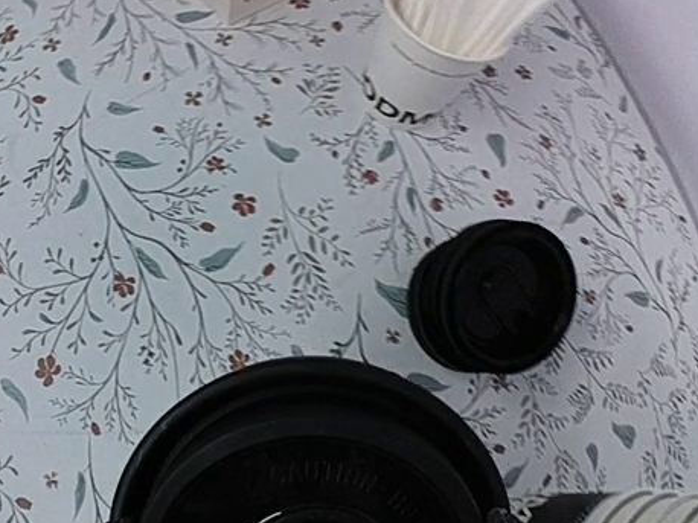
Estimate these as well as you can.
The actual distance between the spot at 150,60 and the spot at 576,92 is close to thirty-nine centimetres.
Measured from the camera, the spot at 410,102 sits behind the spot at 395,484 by twenty-six centimetres.
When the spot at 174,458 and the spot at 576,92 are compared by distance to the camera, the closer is the spot at 174,458.
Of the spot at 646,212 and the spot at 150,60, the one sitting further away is the spot at 646,212.
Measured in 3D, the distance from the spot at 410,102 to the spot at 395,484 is thirty centimetres.
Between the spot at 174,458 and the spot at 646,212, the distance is forty-eight centimetres.
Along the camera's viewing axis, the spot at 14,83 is thirty-two centimetres out.
